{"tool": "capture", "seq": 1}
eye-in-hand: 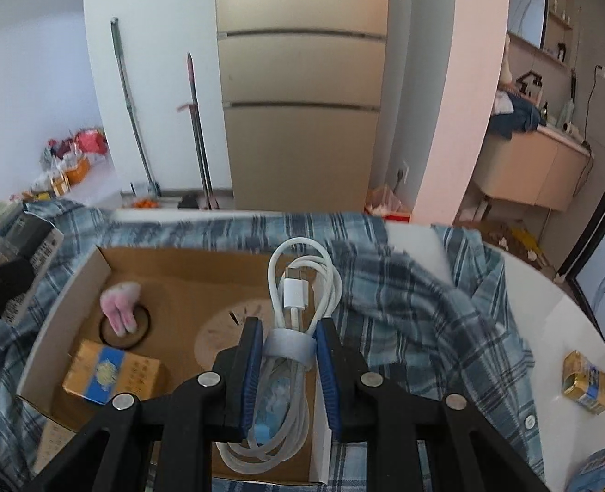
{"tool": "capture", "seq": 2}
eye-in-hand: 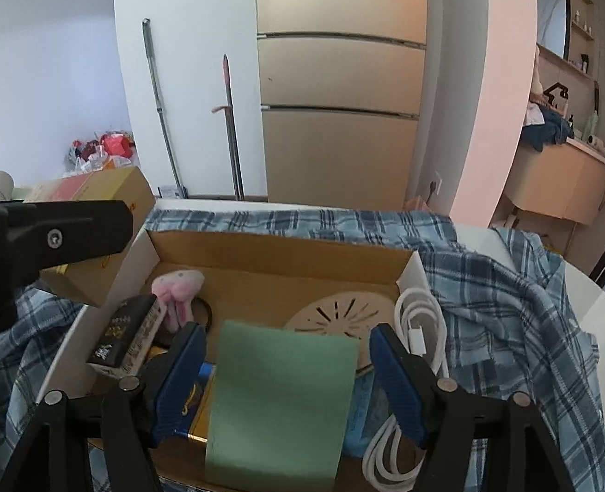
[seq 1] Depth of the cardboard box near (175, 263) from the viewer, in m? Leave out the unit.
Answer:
0.258
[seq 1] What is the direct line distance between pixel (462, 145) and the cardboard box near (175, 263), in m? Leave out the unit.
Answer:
1.139
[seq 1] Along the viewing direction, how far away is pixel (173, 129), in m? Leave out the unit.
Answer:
1.371
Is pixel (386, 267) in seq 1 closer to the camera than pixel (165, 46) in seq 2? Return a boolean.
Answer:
True
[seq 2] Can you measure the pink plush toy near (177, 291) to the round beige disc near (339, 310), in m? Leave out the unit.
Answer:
0.119
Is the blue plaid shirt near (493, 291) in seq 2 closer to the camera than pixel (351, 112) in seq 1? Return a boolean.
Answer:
True
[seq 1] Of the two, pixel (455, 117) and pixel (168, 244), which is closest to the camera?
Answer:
pixel (168, 244)
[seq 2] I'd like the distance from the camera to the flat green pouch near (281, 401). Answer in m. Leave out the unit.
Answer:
0.109
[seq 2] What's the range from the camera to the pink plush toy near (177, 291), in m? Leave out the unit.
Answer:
0.195
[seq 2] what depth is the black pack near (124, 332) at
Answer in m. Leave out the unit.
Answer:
0.152
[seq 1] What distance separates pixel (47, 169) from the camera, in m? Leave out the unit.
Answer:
1.797
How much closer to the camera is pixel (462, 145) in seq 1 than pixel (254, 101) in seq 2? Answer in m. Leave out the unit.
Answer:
0.320
